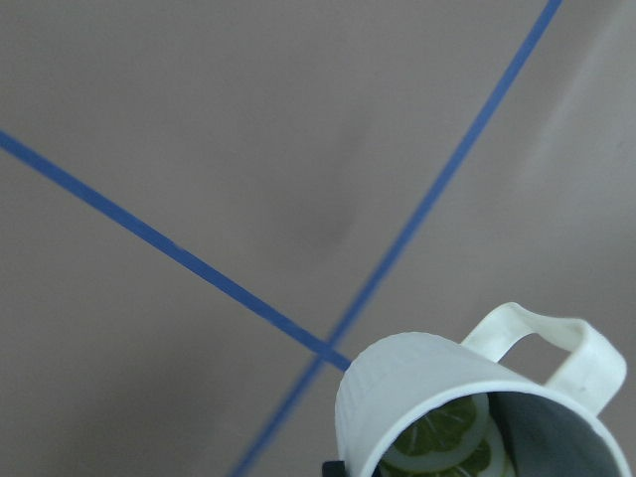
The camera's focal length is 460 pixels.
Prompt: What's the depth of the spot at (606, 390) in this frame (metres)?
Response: about 0.196m

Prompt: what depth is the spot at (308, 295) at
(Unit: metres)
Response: about 0.343m

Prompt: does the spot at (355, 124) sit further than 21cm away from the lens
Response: yes

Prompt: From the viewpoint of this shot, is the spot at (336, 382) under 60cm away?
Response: yes

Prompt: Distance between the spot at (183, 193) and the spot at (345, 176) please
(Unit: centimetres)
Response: about 11.9cm

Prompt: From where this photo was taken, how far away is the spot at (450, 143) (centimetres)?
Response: about 36.7cm

